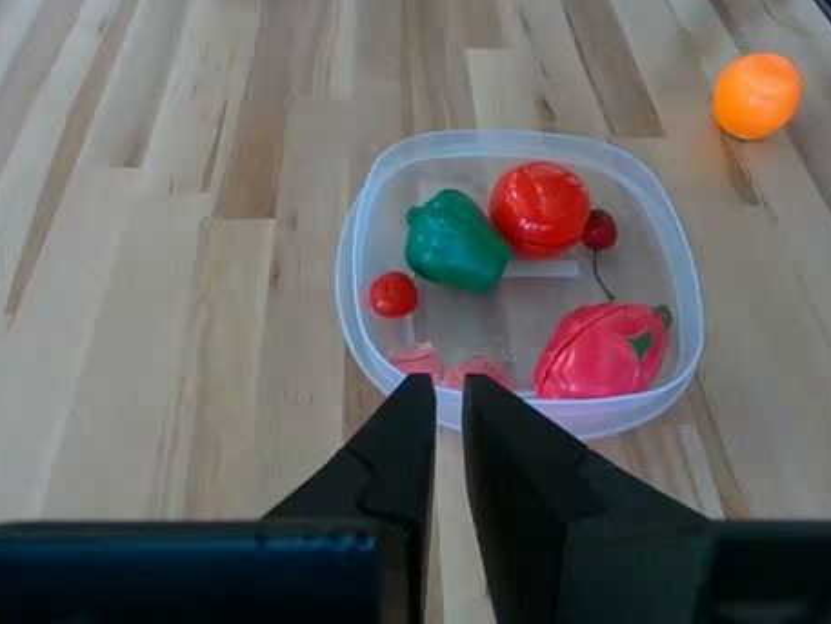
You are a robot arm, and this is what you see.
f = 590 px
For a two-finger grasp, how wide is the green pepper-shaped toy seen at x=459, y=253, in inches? roughly 2.3 in
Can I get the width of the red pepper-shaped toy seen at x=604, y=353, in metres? roughly 0.055 m
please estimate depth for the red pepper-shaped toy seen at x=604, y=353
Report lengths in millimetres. roughly 266 mm
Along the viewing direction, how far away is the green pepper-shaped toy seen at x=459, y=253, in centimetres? roughly 30.5 cm
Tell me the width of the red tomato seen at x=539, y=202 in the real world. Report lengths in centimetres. roughly 5.1 cm
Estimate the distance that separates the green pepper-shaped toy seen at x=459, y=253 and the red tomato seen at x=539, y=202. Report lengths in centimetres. roughly 5.1 cm
